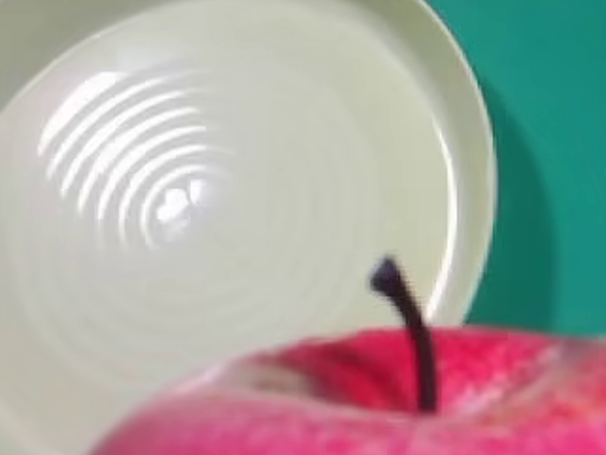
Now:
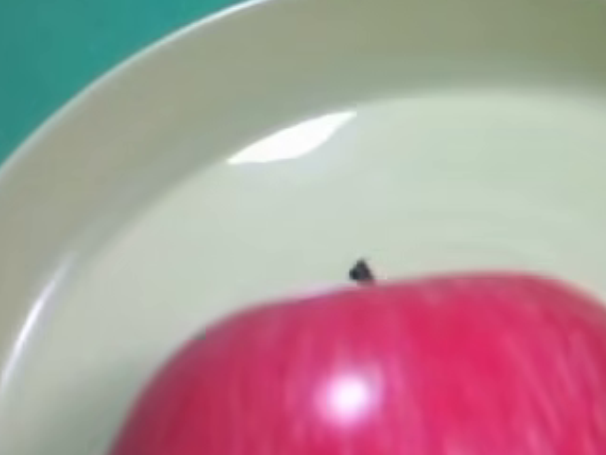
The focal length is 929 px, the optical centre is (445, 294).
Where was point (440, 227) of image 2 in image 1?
[164, 98]
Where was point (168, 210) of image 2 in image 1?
[0, 138]
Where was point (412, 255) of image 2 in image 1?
[151, 119]
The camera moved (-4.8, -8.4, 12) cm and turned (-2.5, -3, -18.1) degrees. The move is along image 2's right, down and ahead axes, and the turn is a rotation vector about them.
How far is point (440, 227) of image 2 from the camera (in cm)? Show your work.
In image 1: (164, 98)
Lens distortion: small
Corrected for the turn = (164, 98) rotated by (2.5, 3, 18.1) degrees = (293, -12)
Shift in y = -12 - 227 = -239 px
Pixels from centre = -12 - 294 = -306 px
Depth = (focal length * move down - pixels from centre * move ahead) / shift = (929 * (-8.4) - (-306) * 12) / (-239) = (-7803.6 - (-3672)) / (-239) = -4131.6 / (-239) = 17.3 cm
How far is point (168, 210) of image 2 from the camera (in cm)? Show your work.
In image 1: (0, 138)
Lens distortion: small
Corrected for the turn = (0, 138) rotated by (2.5, 3, 18.1) degrees = (128, -22)
Shift in y = -22 - 210 = -232 px
Pixels from centre = -22 - 294 = -316 px
Depth = (focal length * move down - pixels from centre * move ahead) / shift = (929 * (-8.4) - (-316) * 12) / (-232) = (-7803.6 - (-3792)) / (-232) = -4011.6 / (-232) = 17.3 cm
